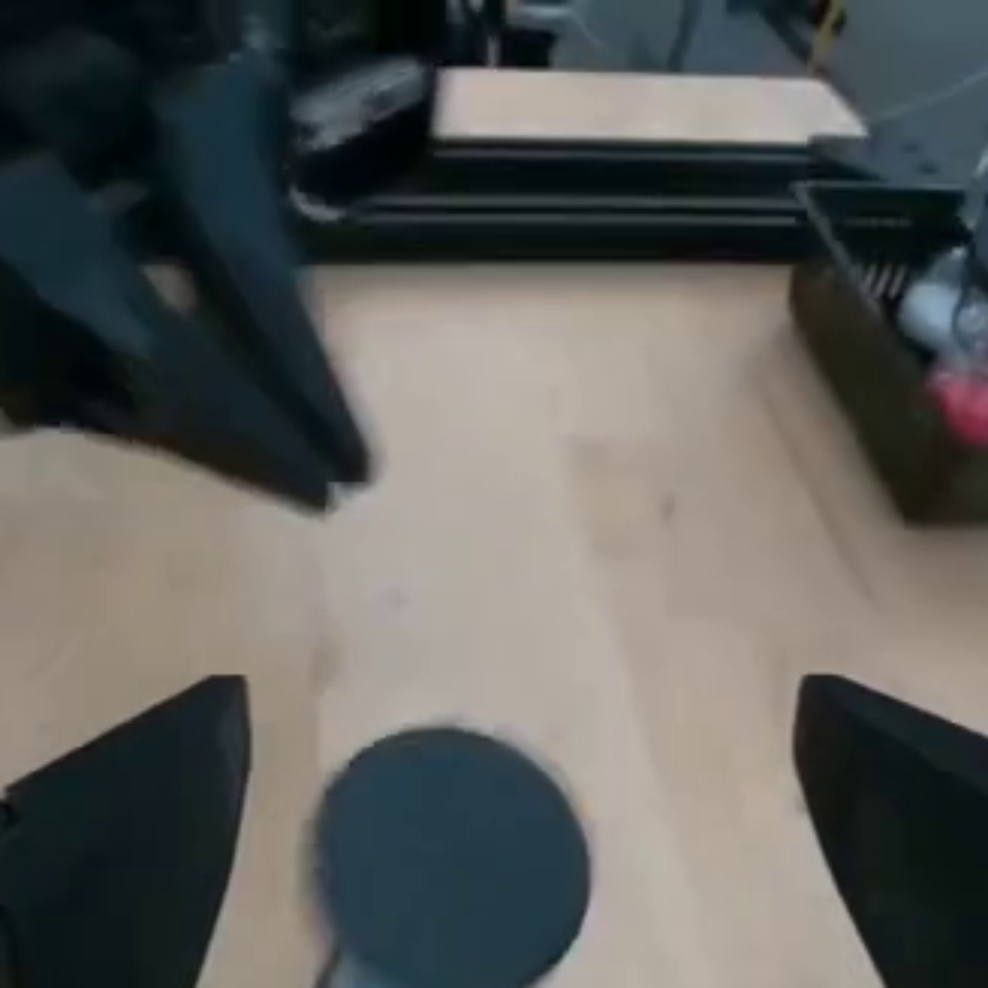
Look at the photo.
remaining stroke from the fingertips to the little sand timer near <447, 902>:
1.2 cm
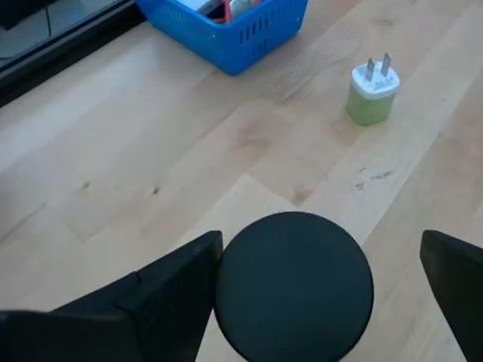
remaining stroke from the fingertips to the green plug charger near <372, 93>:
13.5 cm
